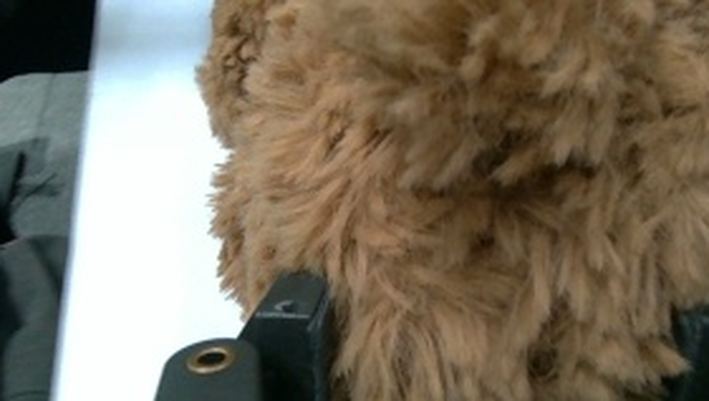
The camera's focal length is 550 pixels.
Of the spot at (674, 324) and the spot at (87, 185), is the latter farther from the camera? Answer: yes
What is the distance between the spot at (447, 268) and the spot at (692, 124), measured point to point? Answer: around 4.1 centimetres
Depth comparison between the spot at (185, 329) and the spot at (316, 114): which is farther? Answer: the spot at (185, 329)
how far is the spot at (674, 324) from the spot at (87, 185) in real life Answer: around 27.9 centimetres
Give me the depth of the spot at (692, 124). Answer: around 7.3 centimetres
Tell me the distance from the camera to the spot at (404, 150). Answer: around 8.3 centimetres
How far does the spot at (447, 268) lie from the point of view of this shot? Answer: around 8.2 centimetres
